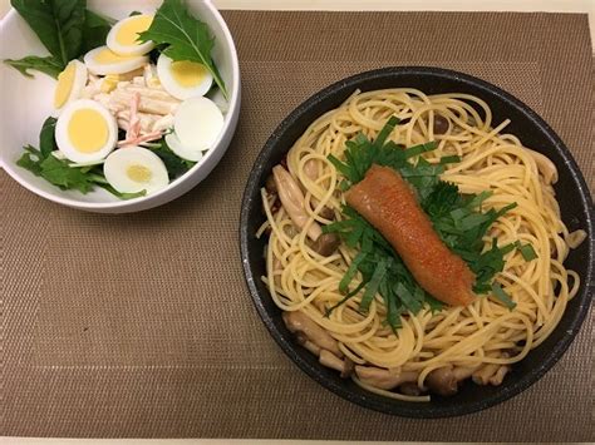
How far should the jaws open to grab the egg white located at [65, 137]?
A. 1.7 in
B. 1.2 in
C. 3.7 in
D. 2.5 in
A.
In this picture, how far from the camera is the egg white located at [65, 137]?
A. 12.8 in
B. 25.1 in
B.
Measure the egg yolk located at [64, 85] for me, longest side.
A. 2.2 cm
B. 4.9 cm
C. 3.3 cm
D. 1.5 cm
C.
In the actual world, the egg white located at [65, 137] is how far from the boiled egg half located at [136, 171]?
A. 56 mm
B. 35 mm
A.
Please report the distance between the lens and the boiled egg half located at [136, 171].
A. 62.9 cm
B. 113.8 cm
A.
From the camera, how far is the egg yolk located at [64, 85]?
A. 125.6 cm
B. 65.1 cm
B.
